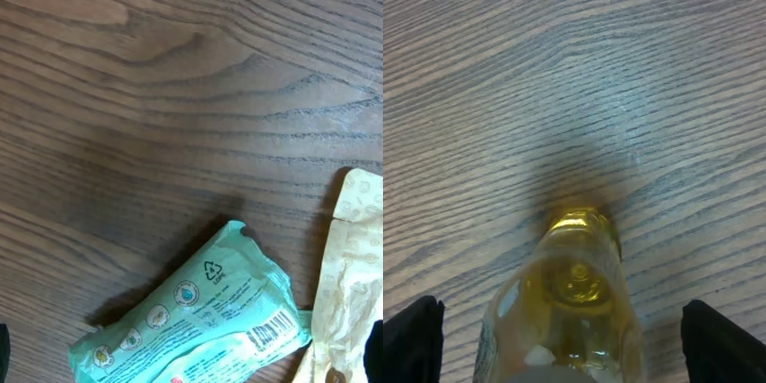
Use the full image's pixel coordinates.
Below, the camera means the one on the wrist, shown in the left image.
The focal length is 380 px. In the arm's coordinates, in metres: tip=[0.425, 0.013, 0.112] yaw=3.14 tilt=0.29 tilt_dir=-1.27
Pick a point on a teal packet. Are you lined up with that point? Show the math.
Teal packet: pixel (198, 325)
Spot straight below the gripper: (199, 226)
Offset right in the image ≈ 0.001 m
Offset up in the image ≈ -0.046 m
Image right, in the arm's axes = (cos(yaw), sin(yaw)) = (cos(3.14), sin(3.14)) = (-1.000, 0.002)
Image up, in the arm's axes = (-sin(yaw), cos(yaw)) = (-0.002, -1.000)
Move = offset right * image right + offset up * image up = 0.001 * (-1.000, 0.002) + (-0.046) * (-0.002, -1.000) = (-0.001, 0.046) m
Target = tip + move = (0.425, 0.013) + (-0.001, 0.046) = (0.424, 0.059) m
Length of the move = sqrt((-0.001)^2 + 0.046^2) = 0.046 m
Lined up (within 0.02 m)? 0.046 >= 0.02, so no
